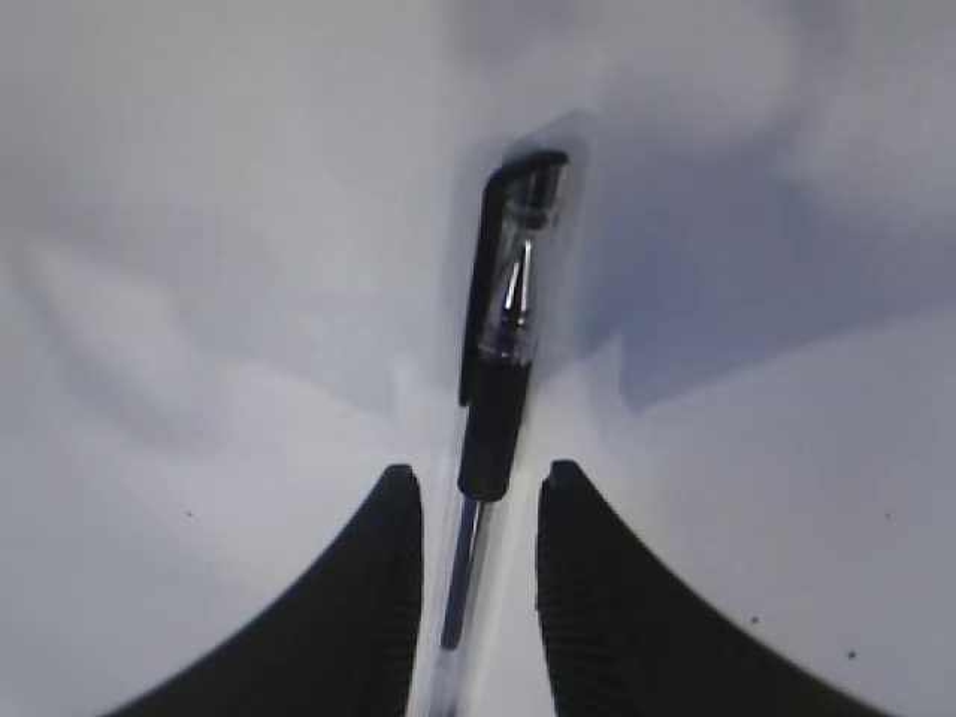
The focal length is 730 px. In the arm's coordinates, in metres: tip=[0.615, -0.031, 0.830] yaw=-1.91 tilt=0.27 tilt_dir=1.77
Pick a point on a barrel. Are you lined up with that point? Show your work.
Barrel: at (475, 475)
Where the gripper would land: (494, 414)
Offset right in the picture: about -0.003 m
Offset up in the picture: about -0.015 m
Picture right, in the arm's axes = (cos(yaw), sin(yaw)) = (cos(-1.91), sin(-1.91)) = (-0.333, -0.943)
Picture up, in the arm's axes = (-sin(yaw), cos(yaw)) = (0.943, -0.333)
Move = offset right * picture right + offset up * picture up = -0.003 * (-0.333, -0.943) + (-0.015) * (0.943, -0.333) = (-0.013, 0.008) m
Goal = tip + move = (0.615, -0.031) + (-0.013, 0.008) = (0.602, -0.023) m
Length of the move = sqrt((-0.013)^2 + 0.008^2) = 0.015 m
Lined up (within 0.02 m)? 0.015 < 0.02, so yes
